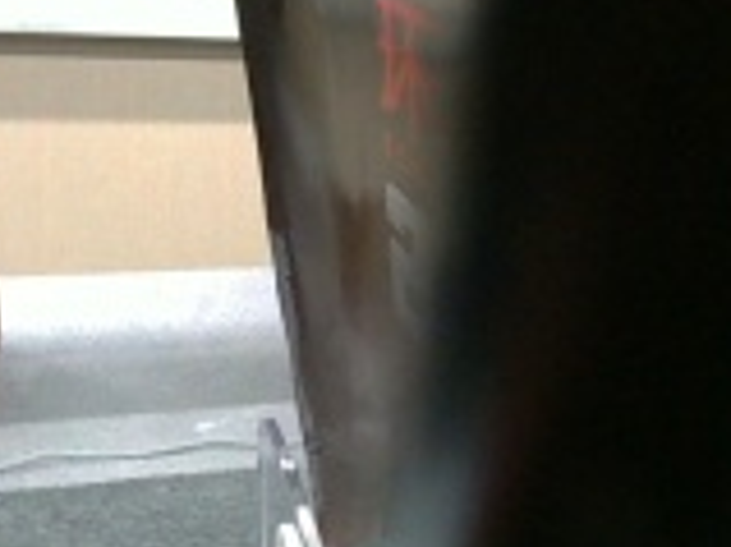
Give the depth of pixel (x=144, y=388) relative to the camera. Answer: 73.3 in
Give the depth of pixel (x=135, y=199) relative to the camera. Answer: 57.8 in
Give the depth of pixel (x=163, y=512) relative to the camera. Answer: 59.6 in
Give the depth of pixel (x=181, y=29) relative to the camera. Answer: 53.9 in
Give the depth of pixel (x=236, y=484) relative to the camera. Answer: 62.5 in
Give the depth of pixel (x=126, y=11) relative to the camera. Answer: 52.9 in
